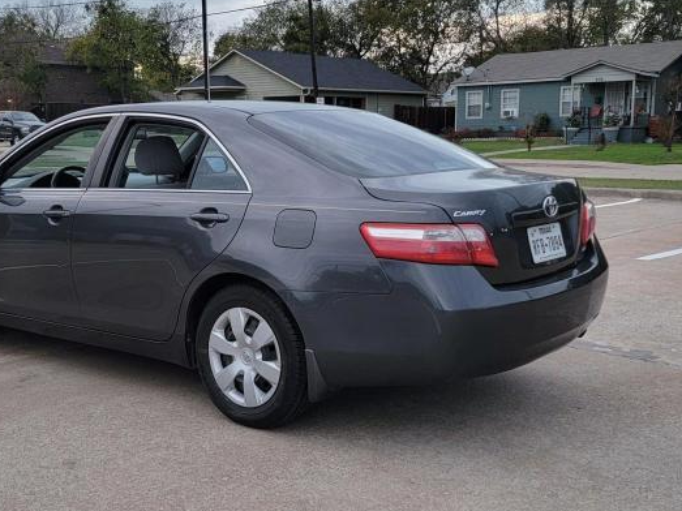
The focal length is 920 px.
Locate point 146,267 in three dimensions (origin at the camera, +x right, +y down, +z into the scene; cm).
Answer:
(-97, 6, 455)

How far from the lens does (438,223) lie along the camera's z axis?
12.5 ft

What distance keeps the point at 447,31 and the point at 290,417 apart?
200 feet

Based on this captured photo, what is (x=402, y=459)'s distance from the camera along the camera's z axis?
393cm

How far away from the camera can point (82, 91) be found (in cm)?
7192

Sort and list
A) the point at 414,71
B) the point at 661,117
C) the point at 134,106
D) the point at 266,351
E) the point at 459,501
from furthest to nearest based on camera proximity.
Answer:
the point at 414,71 > the point at 661,117 > the point at 134,106 > the point at 266,351 > the point at 459,501

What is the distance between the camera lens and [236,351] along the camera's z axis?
424cm

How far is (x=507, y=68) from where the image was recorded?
154 feet

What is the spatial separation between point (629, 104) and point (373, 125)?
39.2 metres

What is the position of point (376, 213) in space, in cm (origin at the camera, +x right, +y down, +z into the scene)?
(15, -18, 387)

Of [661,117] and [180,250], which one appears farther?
[661,117]

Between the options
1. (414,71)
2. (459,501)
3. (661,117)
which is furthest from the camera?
(414,71)

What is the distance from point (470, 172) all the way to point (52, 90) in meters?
70.5

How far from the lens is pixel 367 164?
4343 millimetres

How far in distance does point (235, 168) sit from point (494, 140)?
4006 cm

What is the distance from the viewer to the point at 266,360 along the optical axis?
416 cm

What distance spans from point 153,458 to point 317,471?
0.72m

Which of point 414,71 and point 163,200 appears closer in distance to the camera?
point 163,200

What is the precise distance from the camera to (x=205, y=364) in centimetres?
439

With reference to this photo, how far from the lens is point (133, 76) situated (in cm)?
6849

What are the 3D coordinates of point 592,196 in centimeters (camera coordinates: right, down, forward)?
(447, -105, 1651)

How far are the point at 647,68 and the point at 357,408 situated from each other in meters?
39.5
